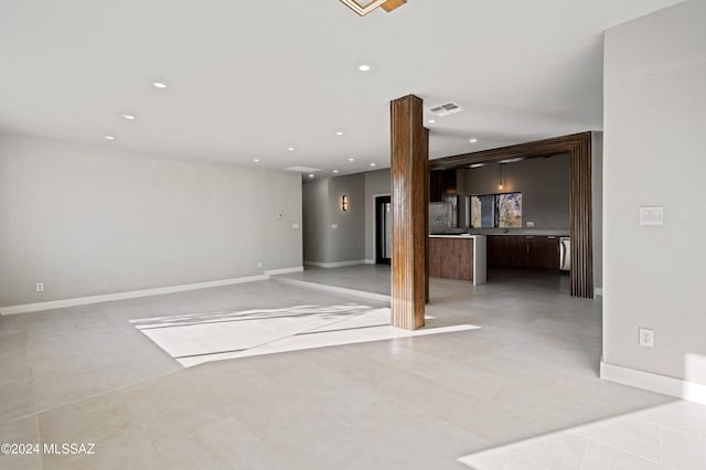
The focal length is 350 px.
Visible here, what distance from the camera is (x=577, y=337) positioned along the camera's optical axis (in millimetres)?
3756

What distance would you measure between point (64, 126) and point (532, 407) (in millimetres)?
6500

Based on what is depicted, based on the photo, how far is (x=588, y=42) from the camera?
2852 mm

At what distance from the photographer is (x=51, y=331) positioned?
4.35 metres

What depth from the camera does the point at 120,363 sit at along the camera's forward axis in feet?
10.7

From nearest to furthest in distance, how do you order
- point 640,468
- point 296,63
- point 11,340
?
point 640,468 < point 296,63 < point 11,340

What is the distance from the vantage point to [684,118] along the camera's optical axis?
2.39m

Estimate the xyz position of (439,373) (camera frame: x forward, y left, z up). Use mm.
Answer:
(2891, -725, -1160)

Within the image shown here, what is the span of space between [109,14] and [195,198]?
530 cm

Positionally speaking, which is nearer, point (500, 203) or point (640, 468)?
point (640, 468)

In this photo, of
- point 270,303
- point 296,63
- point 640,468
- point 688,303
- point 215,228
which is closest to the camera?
point 640,468

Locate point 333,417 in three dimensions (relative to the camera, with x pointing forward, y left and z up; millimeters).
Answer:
(2246, 126, -1188)

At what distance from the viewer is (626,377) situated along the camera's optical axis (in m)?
2.62

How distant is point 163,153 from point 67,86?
324 cm

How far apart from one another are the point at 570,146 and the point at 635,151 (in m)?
3.86

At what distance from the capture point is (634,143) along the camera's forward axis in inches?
101

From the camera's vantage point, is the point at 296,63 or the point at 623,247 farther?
the point at 296,63

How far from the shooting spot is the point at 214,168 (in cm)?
771

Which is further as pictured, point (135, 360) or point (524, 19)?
point (135, 360)

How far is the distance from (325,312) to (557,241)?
681 centimetres

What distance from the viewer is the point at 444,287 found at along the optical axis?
672cm

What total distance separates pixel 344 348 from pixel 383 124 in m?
3.26

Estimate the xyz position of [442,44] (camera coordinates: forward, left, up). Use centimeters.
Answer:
(289, -75, 159)
